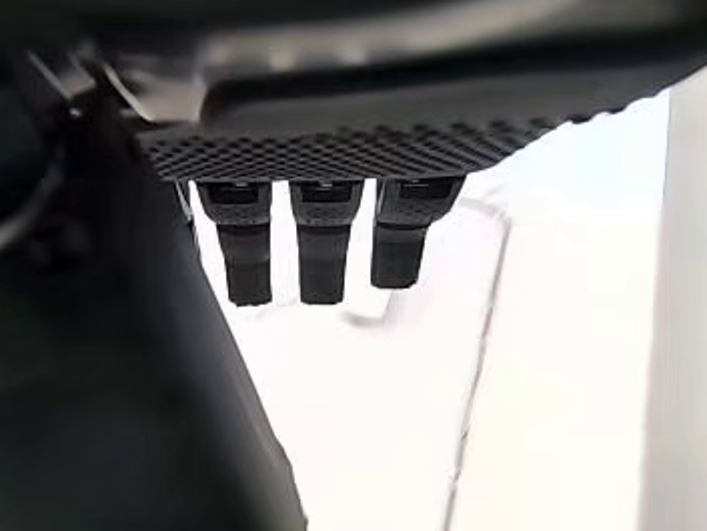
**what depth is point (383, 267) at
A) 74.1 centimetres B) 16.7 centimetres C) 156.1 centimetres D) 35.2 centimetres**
B)

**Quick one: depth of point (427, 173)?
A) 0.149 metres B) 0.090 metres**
B)

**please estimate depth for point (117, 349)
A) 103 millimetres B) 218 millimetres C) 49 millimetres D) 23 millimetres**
C)

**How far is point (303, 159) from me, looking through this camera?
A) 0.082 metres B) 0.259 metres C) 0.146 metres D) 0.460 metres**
A)

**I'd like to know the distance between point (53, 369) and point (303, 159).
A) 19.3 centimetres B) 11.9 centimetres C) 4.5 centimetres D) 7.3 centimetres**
C)

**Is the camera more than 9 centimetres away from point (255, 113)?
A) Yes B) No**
B)

